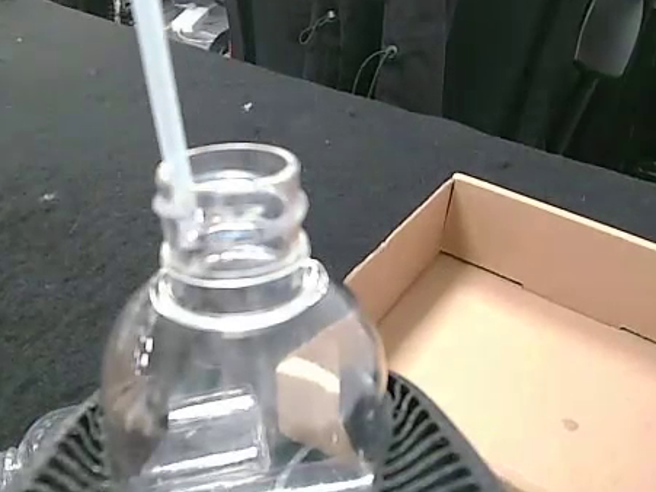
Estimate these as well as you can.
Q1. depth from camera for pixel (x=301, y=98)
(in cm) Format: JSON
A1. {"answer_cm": 52.3}

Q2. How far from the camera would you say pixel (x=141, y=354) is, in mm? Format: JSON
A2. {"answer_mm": 98}

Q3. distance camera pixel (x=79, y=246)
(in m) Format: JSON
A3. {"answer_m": 0.384}

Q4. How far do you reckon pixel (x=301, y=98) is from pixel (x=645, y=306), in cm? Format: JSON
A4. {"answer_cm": 28.8}

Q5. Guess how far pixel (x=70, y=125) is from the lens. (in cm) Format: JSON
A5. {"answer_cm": 47.8}

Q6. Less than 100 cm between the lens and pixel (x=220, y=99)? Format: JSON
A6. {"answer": true}

